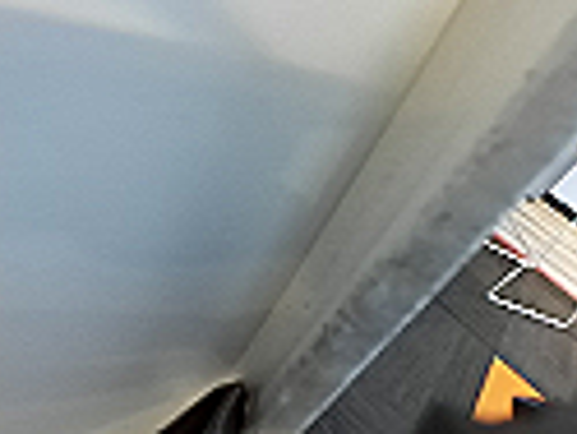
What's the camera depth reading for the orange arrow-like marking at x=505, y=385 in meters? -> 1.60
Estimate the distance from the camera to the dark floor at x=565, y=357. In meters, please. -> 1.90
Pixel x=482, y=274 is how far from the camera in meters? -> 2.17
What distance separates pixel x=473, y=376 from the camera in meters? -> 1.57
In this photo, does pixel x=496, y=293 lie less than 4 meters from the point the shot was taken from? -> Yes.
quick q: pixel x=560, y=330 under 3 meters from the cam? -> Yes.
